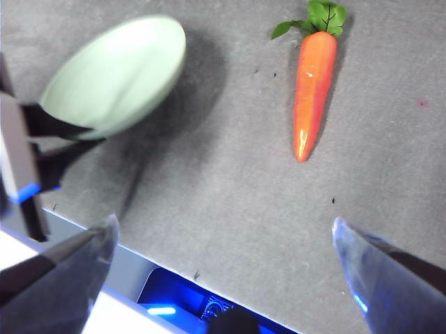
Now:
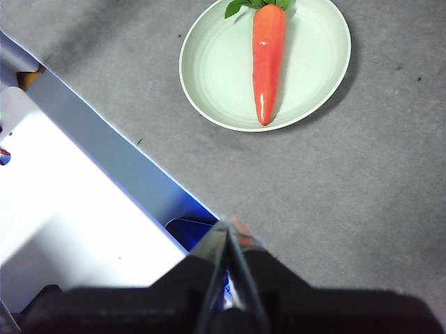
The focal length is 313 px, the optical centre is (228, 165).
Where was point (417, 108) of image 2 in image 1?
[278, 100]
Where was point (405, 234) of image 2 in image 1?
[297, 212]
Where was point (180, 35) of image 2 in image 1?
hidden
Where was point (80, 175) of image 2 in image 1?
[8, 256]
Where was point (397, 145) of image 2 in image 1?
[271, 136]
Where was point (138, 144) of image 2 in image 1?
[54, 210]
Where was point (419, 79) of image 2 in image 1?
[274, 75]
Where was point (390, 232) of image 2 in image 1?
[285, 215]
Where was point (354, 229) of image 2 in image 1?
[255, 222]
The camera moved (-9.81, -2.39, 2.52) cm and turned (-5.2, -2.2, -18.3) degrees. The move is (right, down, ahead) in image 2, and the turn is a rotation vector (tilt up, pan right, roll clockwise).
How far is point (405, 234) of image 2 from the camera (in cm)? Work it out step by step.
Same point in image 1: (297, 212)
Lens distortion: small
Without the rotation = (297, 212) rotated by (5.2, 2.2, 18.3) degrees = (295, 205)
Shift in x = 295 − 405 = -110 px
Pixels from centre = 295 − 228 = 67 px
Depth = (focal length × move right − pixels from centre × move ahead) / shift = (313 × (-9.81) − 67 × 2.52) / (-110) = (-3070.53 − 168.84) / (-110) = -3239.37 / (-110) = 29.4 cm
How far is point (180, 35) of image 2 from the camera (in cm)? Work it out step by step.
Same point in image 1: hidden, so can't triangulate
Estimated depth ≈ 43.0 cm
